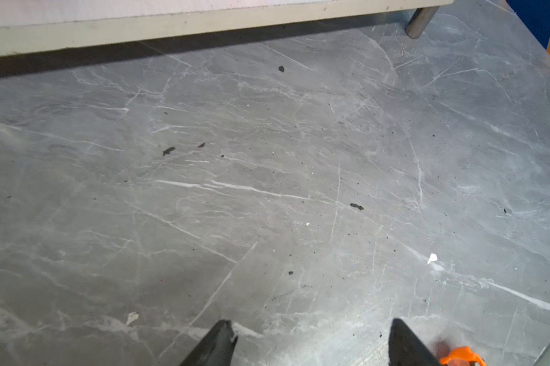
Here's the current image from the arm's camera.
> Please tell me the depth of the orange toy as seen from the camera. Tell me briefly.
Looks like 186mm.
> Tell me whether the hand should shift up or down, as the wrist camera sees it, to point at the orange toy. Tell me briefly.
Needs to go down.
> Check whether the orange toy lies right of the TCP. Reply YES or NO.
YES.
